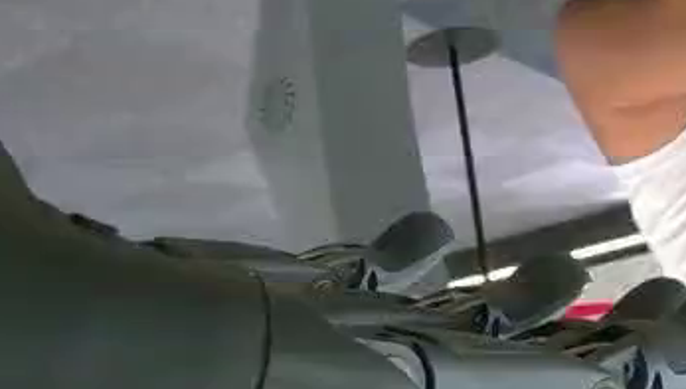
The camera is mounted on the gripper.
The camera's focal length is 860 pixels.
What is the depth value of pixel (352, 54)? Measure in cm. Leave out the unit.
140.8

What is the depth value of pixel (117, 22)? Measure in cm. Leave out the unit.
218.9

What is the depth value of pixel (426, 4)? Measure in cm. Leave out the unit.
226.7

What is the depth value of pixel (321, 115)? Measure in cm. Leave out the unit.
133.0

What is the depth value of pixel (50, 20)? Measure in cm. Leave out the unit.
215.7

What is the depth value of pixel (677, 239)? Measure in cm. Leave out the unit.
72.6

